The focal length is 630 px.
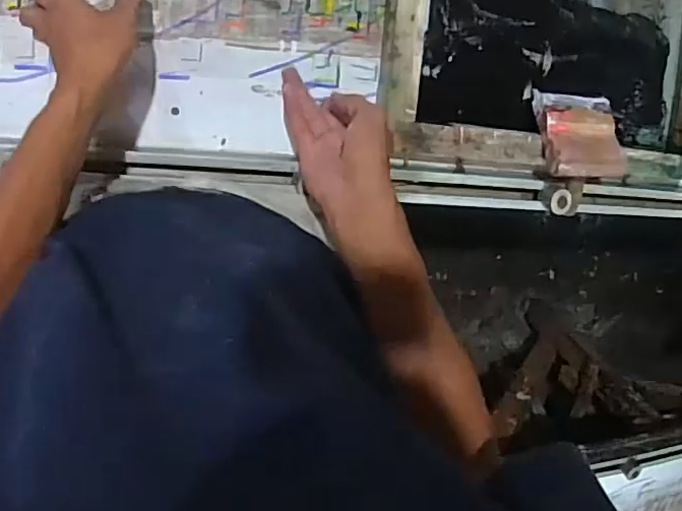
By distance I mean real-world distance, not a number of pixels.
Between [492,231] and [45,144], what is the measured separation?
4.573 ft

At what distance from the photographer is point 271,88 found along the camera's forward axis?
606 mm

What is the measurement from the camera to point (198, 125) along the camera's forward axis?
1.987 ft

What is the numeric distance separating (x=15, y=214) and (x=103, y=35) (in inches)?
6.34

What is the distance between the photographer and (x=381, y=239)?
47.8 cm

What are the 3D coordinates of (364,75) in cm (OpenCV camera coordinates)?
(2.8, -18.3, 63.1)

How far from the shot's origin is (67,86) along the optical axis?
1.370ft

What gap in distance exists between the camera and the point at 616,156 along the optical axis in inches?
26.89

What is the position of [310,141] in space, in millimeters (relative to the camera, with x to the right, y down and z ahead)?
(-27, -103, 565)

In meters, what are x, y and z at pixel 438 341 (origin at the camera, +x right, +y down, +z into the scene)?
(0.075, 0.064, 0.462)

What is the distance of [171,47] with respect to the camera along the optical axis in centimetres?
57.3

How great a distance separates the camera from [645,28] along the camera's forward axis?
2.268ft

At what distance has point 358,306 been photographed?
457 mm

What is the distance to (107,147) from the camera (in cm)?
56.9
